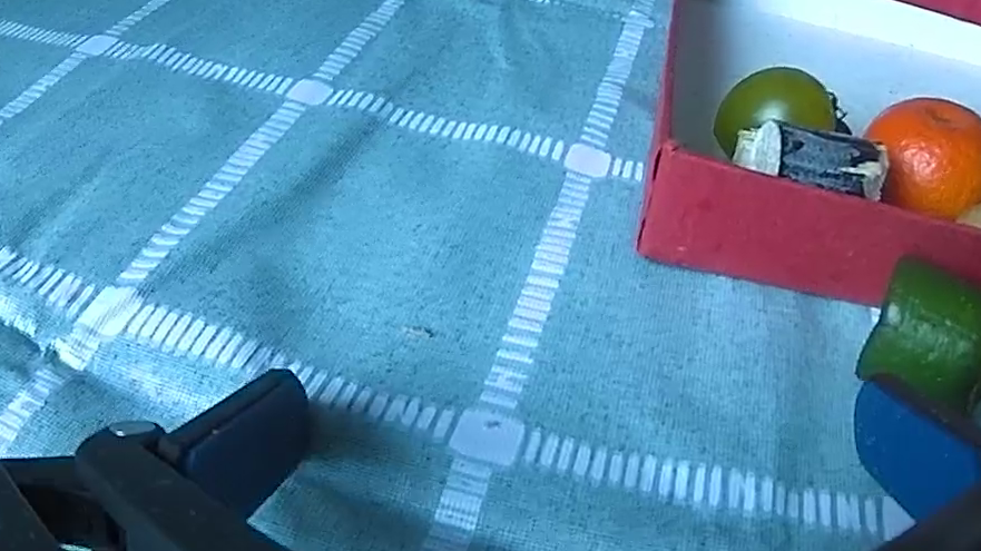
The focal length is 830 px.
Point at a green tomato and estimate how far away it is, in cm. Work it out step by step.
Position in the image: (776, 92)
Edges: (714, 121), (828, 91)
Span in pixels = √((828 - 714)² + (121 - 91)²) = 118 px
True span ≈ 3.4 cm
Depth = focal length · true span / span in pixels = 830 · 3.4 / 118 = 23.9 cm
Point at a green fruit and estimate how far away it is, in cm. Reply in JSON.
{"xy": [938, 338], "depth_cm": 16.7}
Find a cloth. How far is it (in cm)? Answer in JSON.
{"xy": [319, 102], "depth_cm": 24.8}
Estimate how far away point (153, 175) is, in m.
0.204
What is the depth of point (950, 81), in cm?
32.4
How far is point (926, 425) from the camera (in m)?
0.117
